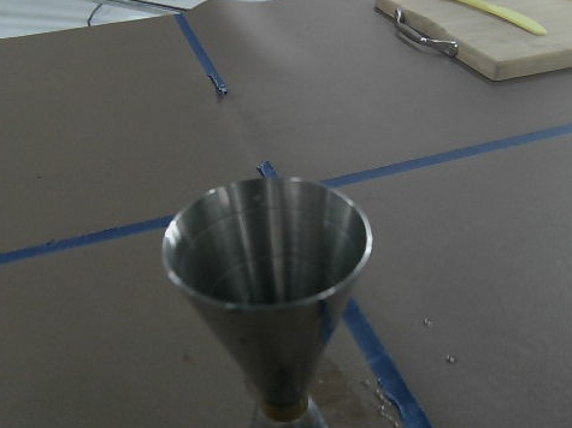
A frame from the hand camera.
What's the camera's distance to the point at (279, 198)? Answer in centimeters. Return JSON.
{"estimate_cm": 14.5}
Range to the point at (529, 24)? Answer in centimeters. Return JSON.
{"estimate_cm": 50.4}
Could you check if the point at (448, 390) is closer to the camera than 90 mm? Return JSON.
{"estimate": false}
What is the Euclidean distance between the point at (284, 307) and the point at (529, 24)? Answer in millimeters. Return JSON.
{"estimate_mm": 486}
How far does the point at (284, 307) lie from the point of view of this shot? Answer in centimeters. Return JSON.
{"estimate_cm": 11.7}
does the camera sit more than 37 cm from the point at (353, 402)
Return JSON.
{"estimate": false}
